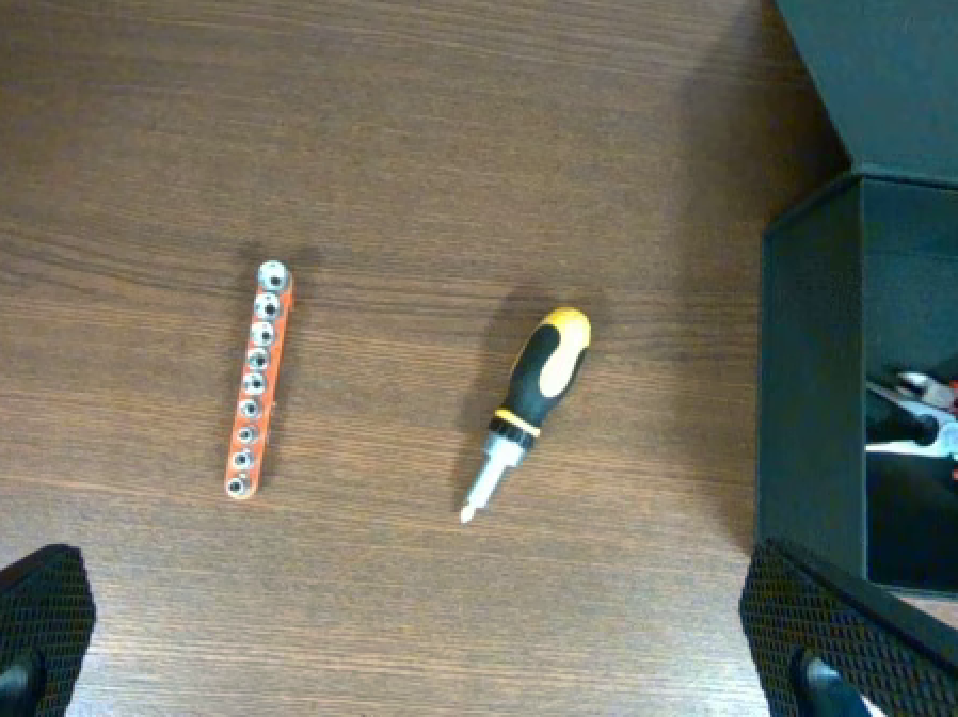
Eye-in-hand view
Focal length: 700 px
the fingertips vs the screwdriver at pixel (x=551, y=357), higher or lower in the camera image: lower
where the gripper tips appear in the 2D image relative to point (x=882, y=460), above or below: below
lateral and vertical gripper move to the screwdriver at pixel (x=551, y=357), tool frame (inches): right: 2.5, down: 3.5
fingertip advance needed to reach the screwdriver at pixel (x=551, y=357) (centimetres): 23.1
